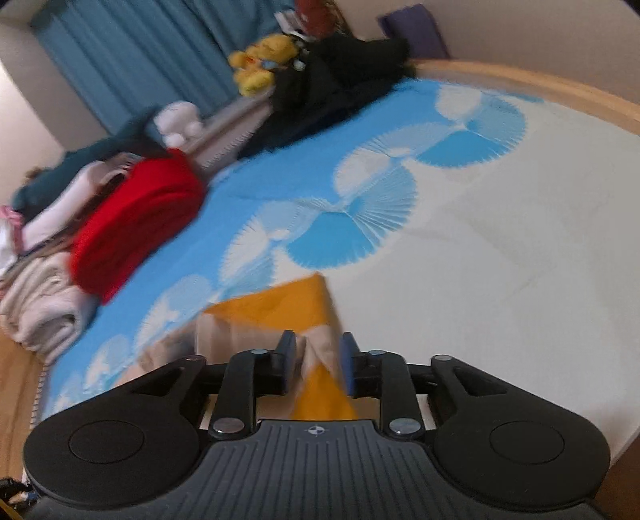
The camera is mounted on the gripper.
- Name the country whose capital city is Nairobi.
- Nairobi is the capital of Kenya.
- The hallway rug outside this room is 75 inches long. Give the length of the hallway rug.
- The hallway rug is 75 inches long.
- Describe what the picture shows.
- A black two-fingered gripper is held in front of a bed with a blue and white patterned cover, with an orange and beige cloth near the jaws, a stack of folded fabrics on the left, and dark cloth and plush toys near a blue curtain.
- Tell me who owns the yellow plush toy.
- Can't tell from the photo.
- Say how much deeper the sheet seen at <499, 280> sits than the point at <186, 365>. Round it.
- About 20 centimeters
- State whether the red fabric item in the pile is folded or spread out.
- The red fabric item is folded.
